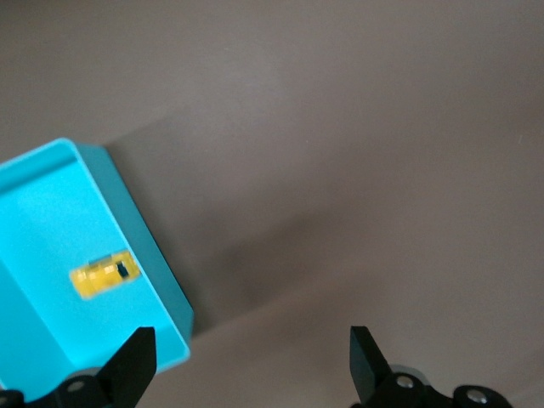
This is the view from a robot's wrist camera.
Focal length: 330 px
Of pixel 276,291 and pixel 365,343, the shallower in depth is pixel 365,343.
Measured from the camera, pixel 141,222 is 48.6cm away.
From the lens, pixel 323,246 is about 53.5cm away.
